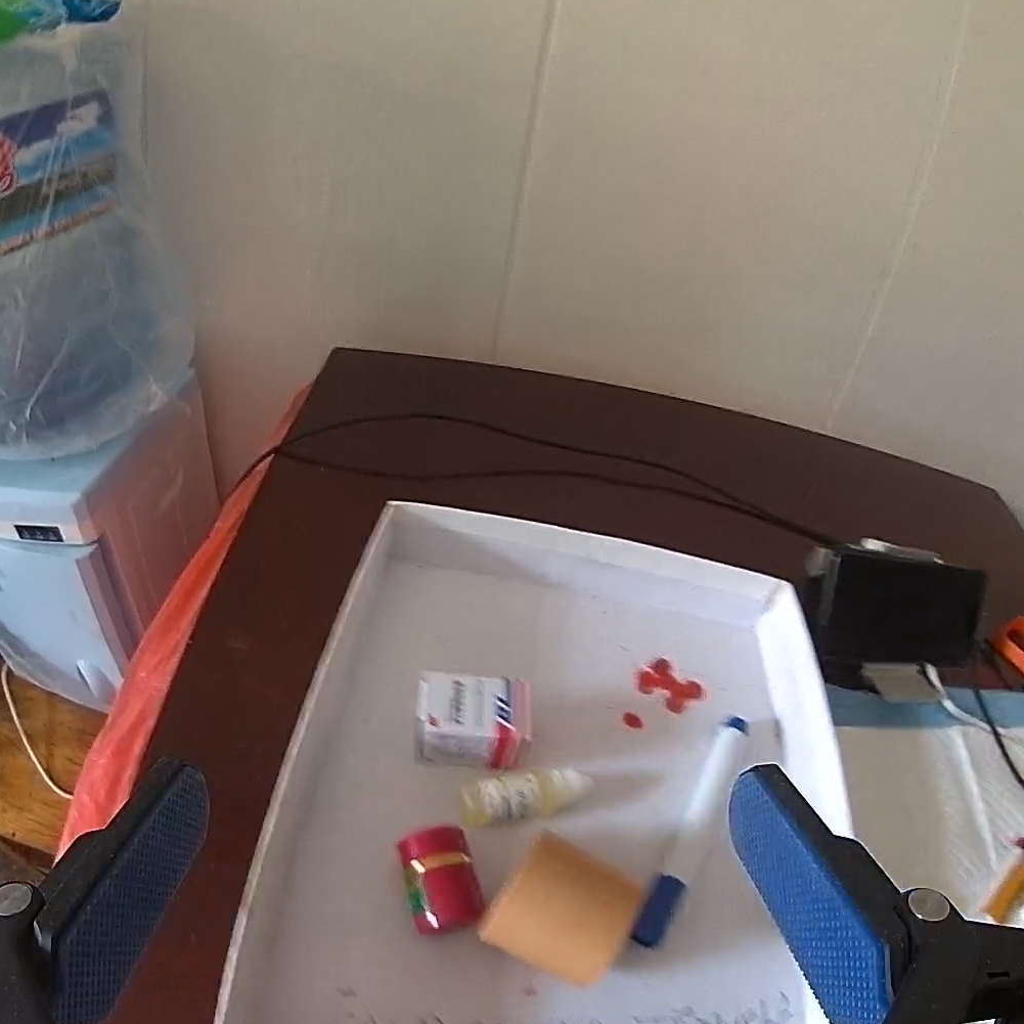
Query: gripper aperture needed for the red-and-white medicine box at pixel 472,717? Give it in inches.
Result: 2
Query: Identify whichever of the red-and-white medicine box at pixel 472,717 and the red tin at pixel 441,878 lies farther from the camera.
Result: red-and-white medicine box
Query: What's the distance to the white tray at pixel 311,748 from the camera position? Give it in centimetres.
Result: 26
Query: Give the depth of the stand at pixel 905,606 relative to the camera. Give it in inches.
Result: 13
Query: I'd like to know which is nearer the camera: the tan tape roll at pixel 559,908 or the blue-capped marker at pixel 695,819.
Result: tan tape roll
